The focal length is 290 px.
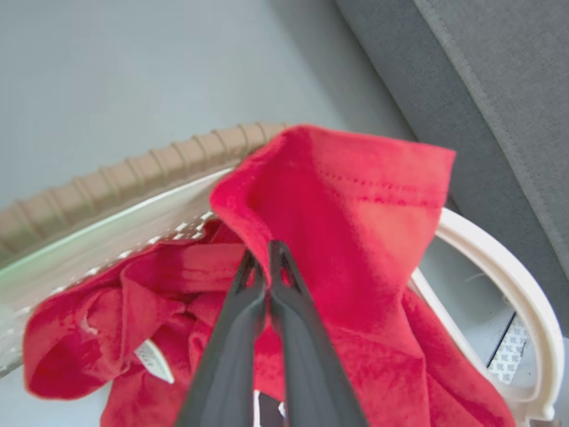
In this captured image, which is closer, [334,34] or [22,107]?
[22,107]

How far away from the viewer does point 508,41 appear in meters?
0.218

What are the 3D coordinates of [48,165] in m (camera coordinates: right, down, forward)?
(-0.174, -0.036, 0.197)

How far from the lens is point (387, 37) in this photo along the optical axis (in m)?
0.281

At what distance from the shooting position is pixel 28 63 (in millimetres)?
210

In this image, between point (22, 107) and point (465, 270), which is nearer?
point (22, 107)

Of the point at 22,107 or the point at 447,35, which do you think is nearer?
the point at 22,107

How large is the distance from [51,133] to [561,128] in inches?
14.84

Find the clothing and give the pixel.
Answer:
(355, 226)

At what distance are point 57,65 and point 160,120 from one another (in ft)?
0.294

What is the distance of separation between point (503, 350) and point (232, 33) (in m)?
0.496

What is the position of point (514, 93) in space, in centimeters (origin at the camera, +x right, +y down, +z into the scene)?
(17.4, -9.0, 23.0)

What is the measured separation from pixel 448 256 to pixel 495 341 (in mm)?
126

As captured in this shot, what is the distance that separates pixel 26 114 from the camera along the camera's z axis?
0.199 m

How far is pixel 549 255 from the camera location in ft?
0.857

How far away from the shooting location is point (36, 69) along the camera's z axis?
21.1 centimetres

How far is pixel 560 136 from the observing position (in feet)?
0.726

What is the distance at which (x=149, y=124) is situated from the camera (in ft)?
0.802
